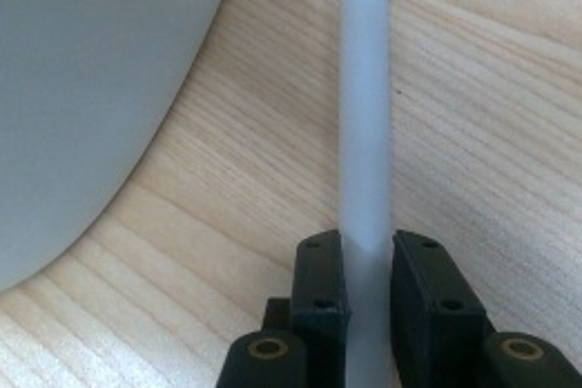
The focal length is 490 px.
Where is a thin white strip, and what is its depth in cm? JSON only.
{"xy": [366, 152], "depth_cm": 9.7}
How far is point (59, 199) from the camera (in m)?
0.10
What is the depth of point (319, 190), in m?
0.12
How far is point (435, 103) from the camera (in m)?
0.12
